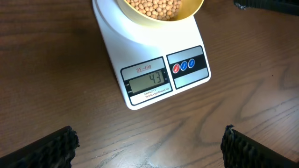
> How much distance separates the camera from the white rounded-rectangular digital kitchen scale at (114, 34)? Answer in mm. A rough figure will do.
209 mm
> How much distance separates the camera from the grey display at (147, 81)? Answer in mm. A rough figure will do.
220 mm
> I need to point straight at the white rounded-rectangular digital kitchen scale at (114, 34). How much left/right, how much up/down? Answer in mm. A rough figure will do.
Left: 49 mm; up: 41 mm
